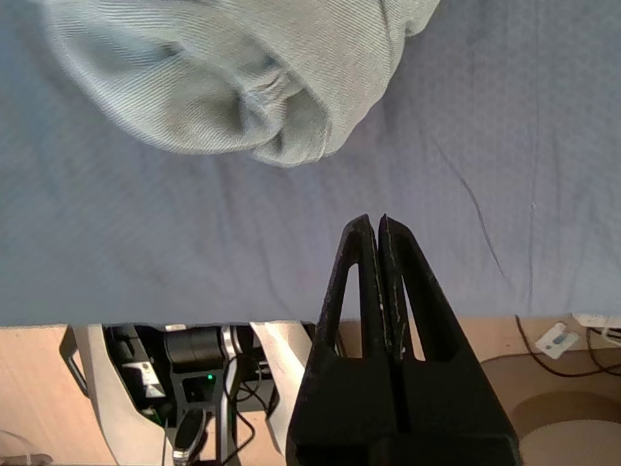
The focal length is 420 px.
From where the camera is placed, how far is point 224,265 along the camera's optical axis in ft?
1.183

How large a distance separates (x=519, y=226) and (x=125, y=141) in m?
0.307

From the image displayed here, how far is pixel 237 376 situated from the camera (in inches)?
35.56

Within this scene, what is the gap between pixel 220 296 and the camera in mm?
378

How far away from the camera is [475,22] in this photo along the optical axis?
0.246 meters

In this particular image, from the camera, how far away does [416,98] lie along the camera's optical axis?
273mm

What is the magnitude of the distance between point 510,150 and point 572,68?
6.0 cm

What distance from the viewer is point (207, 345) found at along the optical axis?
0.911 meters

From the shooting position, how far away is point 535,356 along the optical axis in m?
1.061

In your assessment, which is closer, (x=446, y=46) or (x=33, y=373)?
(x=446, y=46)

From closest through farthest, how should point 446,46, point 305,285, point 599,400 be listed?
point 446,46, point 305,285, point 599,400

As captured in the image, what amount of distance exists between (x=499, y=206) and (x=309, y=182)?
0.462ft

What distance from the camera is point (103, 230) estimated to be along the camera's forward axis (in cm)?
36.5

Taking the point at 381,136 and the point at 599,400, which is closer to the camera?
the point at 381,136

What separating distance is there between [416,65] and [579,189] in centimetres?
14.6

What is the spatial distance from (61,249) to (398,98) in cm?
31.3

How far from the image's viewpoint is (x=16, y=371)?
4.893 feet

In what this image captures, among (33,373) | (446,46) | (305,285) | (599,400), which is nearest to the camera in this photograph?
(446,46)

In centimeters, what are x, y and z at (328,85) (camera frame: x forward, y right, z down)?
(21.2, 0.9, -7.5)

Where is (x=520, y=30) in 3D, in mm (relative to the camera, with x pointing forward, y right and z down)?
(243, 128, -123)

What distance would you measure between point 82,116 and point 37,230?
0.114 metres

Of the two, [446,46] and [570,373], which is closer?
[446,46]

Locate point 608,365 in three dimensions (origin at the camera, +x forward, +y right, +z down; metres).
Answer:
(1.020, 0.779, 0.346)
